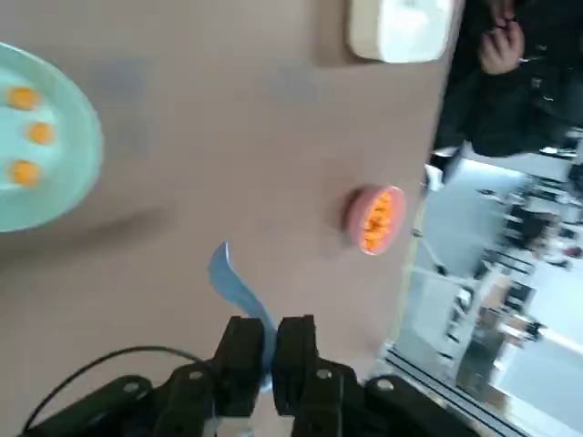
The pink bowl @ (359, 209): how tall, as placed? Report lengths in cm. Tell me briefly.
The pink bowl @ (359, 209) stands 5.6 cm high.
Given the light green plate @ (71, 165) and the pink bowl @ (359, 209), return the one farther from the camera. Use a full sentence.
Seen from the camera, of the light green plate @ (71, 165) and the pink bowl @ (359, 209) the further one is the pink bowl.
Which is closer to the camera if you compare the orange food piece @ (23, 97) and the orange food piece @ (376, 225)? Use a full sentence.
Measured from the camera, the closer of the orange food piece @ (23, 97) and the orange food piece @ (376, 225) is the orange food piece @ (23, 97).
